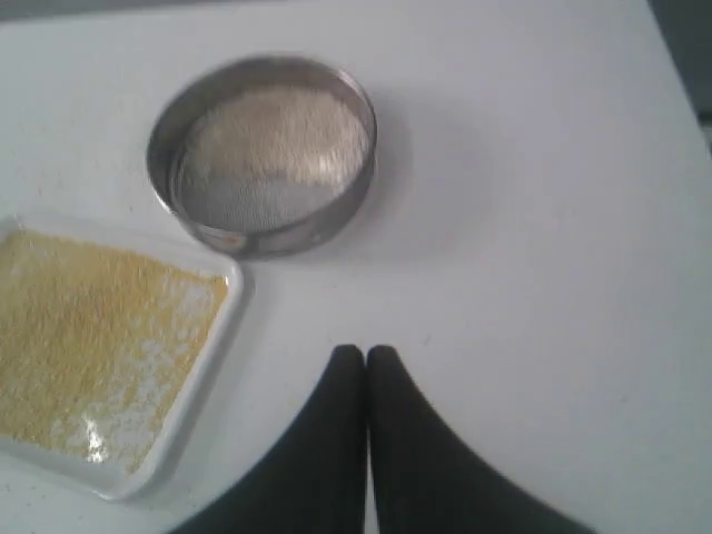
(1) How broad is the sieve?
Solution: about 21.0 centimetres
